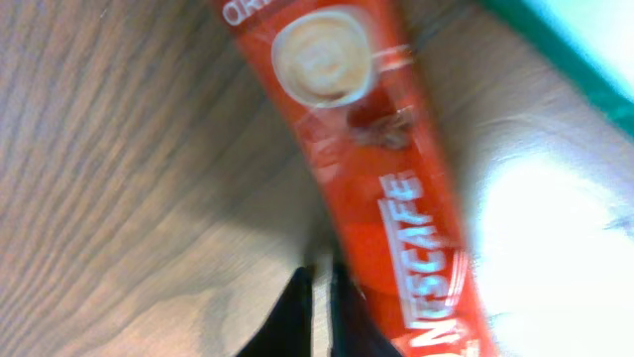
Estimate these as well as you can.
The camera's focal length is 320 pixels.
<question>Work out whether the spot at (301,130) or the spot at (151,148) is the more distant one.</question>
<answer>Between the spot at (301,130) and the spot at (151,148), the one lying at greater depth is the spot at (151,148).</answer>
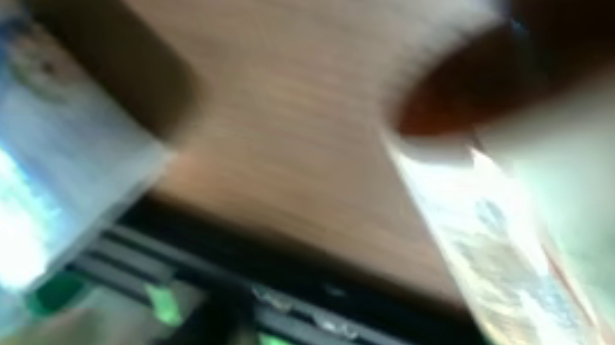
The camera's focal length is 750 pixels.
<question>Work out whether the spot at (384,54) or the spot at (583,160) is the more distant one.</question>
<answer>Between the spot at (384,54) and the spot at (583,160), the one lying at greater depth is the spot at (384,54).</answer>
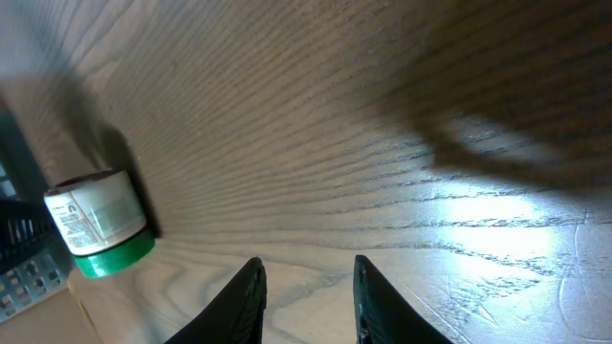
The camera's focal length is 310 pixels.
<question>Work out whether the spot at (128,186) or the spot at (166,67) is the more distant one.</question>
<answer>Between the spot at (128,186) and the spot at (166,67), the one lying at greater depth is the spot at (128,186).</answer>
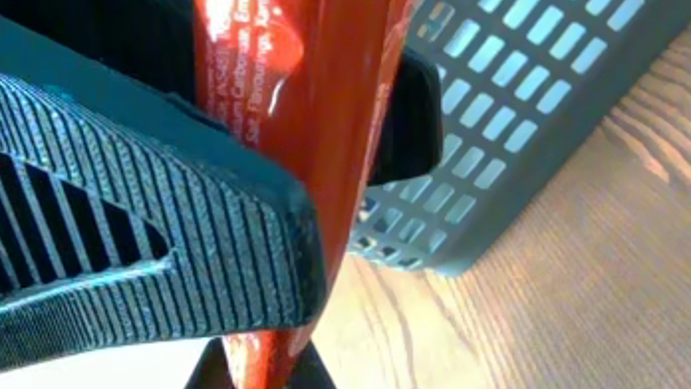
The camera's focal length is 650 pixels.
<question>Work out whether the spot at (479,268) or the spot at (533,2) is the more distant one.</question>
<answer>Between the spot at (479,268) and the spot at (533,2), the one lying at greater depth is the spot at (479,268).</answer>
